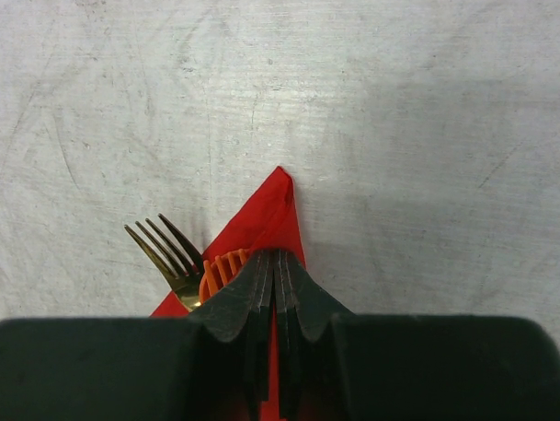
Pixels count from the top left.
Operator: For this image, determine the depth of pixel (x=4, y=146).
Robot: 0.182 m.
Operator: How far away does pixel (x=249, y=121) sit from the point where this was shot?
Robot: 0.152 m.
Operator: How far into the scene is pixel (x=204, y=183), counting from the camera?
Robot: 0.162 m.
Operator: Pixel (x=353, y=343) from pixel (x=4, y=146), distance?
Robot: 0.215 m.
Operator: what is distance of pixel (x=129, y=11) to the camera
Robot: 0.152 m.
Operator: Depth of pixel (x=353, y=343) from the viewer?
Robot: 0.032 m.
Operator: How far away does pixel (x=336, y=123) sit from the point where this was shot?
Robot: 0.145 m.
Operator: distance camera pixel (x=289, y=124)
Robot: 0.149 m.
